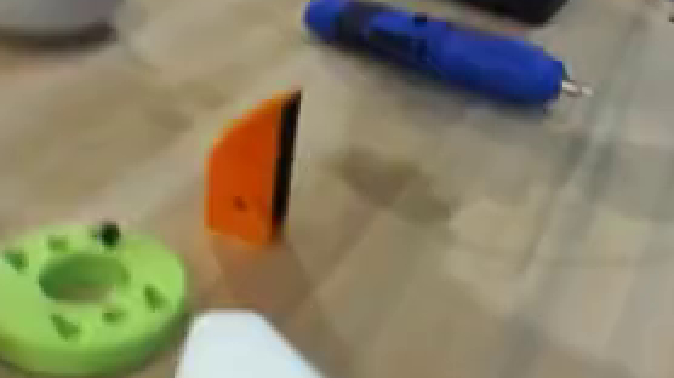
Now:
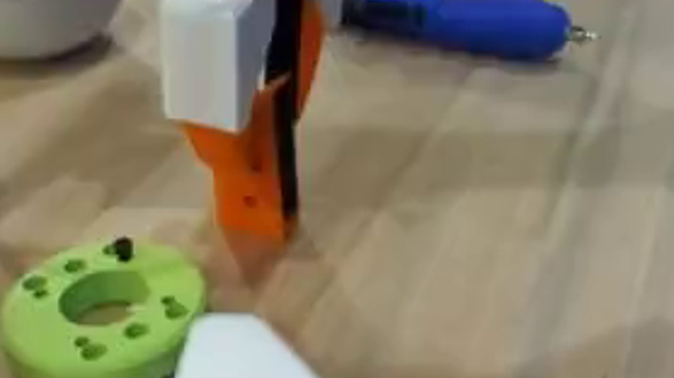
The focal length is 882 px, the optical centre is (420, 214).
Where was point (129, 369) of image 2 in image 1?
[104, 352]
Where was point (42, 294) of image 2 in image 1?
[22, 267]
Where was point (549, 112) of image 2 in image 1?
[537, 159]
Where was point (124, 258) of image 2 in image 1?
[109, 242]
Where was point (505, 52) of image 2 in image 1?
[501, 94]
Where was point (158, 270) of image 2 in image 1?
[142, 258]
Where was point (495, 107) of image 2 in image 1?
[485, 146]
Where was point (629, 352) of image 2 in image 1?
out of view
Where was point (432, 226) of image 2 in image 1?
[414, 253]
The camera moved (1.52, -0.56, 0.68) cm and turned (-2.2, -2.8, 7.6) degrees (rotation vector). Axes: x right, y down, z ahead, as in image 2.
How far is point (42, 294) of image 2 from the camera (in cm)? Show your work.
Match in image 1: (22, 267)
Lens distortion: small
Corrected for the turn = (22, 267) rotated by (2.2, 2.8, -7.6) degrees = (82, 281)
Parallax in x = 82 - 42 = 40 px
Pixels from centre = 82 - 420 = -338 px
Depth = (focal length * move right - pixels from centre * move ahead) / parallax = (882 * 1.52 - (-338) * 0.68) / 40 = (1340.64 - (-229.84)) / 40 = 1570.48 / 40 = 39.3 cm
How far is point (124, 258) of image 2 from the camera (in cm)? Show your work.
Match in image 1: (109, 242)
Lens distortion: small
Corrected for the turn = (109, 242) rotated by (2.2, 2.8, -7.6) degrees = (161, 245)
Parallax in x = 161 - 124 = 37 px
Pixels from centre = 161 - 420 = -259 px
Depth = (focal length * move right - pixels from centre * move ahead) / parallax = (882 * 1.52 - (-259) * 0.68) / 37 = (1340.64 - (-176.12)) / 37 = 1516.76 / 37 = 41.0 cm
